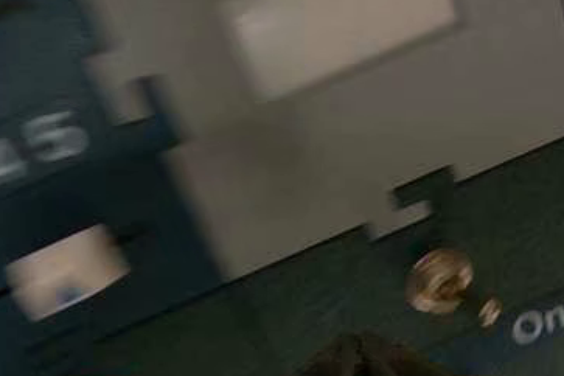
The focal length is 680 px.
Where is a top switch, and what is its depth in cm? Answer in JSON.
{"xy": [442, 283], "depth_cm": 17.9}
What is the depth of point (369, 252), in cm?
17.4
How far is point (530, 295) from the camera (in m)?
0.19
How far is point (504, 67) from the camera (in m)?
0.16
